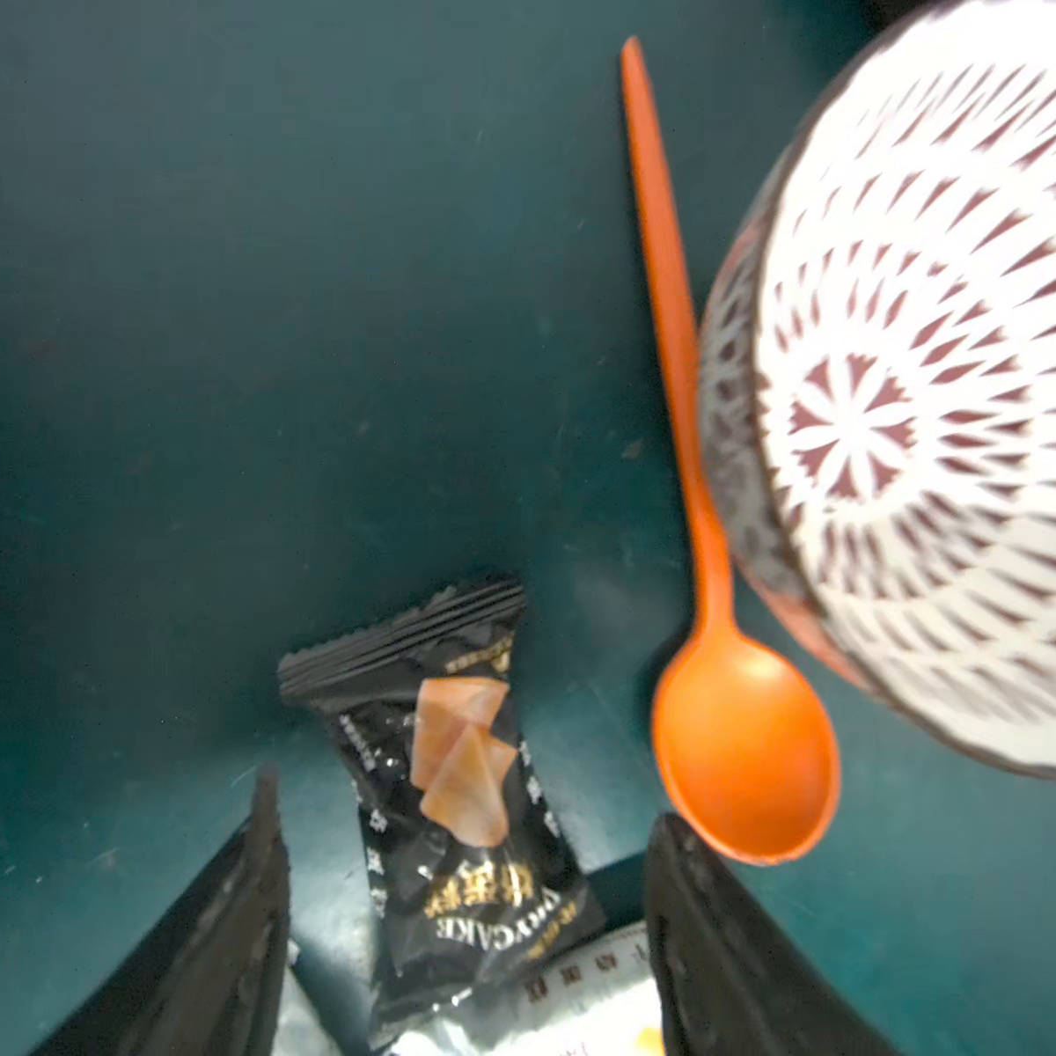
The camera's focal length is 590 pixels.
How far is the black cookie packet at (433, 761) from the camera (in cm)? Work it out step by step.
Real size ≈ 7.6 cm
Edges: (396, 617), (492, 984)
Apparent size = sqrt((492 - 396)^2 + (984 - 617)^2) = 379 px
Distance from the camera = focal length * real size / apparent size = 590 * 7.6 / 379 = 11.8 cm
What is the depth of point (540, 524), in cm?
13.6
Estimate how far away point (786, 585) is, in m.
0.089
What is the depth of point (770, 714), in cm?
13.8
